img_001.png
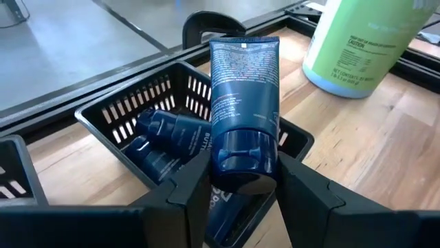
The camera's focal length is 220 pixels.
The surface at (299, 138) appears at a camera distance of 176mm.
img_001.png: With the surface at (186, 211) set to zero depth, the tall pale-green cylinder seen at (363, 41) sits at 183mm.
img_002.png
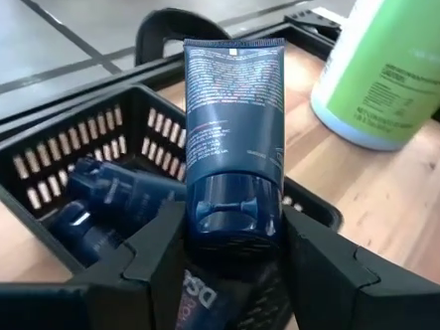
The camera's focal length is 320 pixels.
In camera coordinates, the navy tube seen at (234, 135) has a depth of 97mm.
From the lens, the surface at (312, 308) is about 77mm away.
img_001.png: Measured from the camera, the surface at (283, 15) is 431mm away.
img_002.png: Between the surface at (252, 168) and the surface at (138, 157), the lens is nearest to the surface at (252, 168).
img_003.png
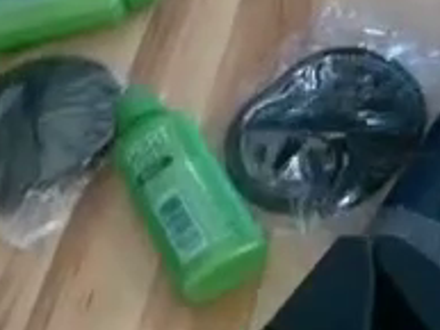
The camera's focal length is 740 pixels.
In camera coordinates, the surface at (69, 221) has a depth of 327mm.
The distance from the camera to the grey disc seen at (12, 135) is 348mm.
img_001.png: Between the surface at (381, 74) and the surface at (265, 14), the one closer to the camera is the surface at (381, 74).
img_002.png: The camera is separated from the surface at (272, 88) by 103mm.
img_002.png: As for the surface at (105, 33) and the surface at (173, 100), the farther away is the surface at (105, 33).
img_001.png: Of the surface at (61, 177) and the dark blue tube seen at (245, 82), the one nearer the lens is the dark blue tube seen at (245, 82).
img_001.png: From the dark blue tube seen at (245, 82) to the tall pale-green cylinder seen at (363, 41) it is 218mm.
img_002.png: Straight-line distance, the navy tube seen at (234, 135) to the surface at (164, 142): 124mm.
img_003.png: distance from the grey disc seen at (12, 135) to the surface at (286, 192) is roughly 129mm
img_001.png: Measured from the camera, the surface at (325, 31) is 272mm away.
